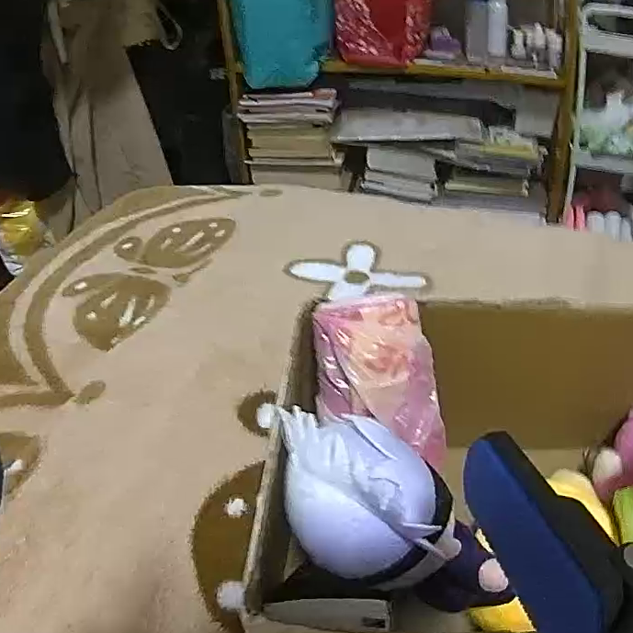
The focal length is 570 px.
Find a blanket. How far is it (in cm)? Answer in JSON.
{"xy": [103, 412], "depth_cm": 35.8}
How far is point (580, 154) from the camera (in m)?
0.916
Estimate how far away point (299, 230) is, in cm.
51.6
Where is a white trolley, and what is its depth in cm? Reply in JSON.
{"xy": [624, 118], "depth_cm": 88.2}
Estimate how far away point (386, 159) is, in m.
1.124
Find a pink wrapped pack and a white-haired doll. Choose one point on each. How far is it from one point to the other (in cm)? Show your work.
Pink wrapped pack: at (375, 374), depth ≈ 21.8 cm
White-haired doll: at (362, 499), depth ≈ 15.3 cm
Gap across the image ≈ 3.2 cm
Depth gap = 21.8 - 15.3 = 6.5 cm
Total distance = sqrt(gap across the image^2 + depth gap^2) = sqrt(3.2^2 + 6.5^2) = 7.2 cm
